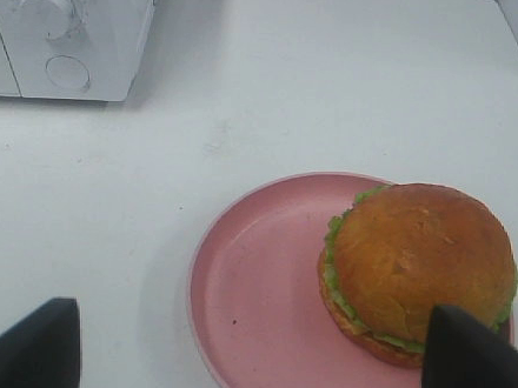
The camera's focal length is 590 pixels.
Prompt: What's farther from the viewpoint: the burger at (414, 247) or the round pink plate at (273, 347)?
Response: The round pink plate.

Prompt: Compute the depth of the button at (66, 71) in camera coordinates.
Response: Around 49.8cm.

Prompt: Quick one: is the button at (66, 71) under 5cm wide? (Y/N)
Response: Y.

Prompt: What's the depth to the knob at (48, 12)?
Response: Around 44.1cm.

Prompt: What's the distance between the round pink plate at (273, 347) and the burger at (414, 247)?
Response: Around 11.5cm.

